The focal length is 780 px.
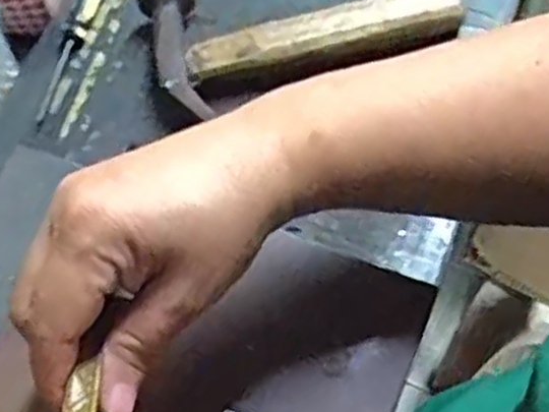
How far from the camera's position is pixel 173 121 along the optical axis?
0.51 m

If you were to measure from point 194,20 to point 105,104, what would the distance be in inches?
3.33

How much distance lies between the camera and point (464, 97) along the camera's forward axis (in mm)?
277

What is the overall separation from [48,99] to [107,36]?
0.06 metres

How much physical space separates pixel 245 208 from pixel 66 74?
313mm

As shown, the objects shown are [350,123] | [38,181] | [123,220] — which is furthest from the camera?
[38,181]

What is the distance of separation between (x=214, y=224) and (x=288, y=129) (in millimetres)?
46

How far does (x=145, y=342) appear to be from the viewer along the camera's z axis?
25.2cm

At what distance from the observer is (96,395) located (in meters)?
0.25

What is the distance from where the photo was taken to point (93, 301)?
0.24 metres

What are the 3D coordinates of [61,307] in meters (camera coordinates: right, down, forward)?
(-0.066, 0.031, 0.237)

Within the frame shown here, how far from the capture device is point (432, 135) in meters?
0.28

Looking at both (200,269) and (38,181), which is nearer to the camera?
(200,269)

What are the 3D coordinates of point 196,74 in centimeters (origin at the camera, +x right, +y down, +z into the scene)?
(-4.8, -8.0, 48.9)

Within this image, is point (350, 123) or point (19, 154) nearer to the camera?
point (350, 123)

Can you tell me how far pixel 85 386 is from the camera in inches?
9.71

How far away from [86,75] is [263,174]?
0.31 m

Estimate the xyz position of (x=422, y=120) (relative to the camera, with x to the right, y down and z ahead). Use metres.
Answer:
(0.051, -0.029, 0.272)

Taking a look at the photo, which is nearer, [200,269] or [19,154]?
[200,269]

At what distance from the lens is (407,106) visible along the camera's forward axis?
274 millimetres

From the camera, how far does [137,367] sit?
0.835 ft

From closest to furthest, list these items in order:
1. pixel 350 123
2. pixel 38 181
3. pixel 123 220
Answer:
pixel 123 220 < pixel 350 123 < pixel 38 181

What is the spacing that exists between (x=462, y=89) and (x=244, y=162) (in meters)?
0.08
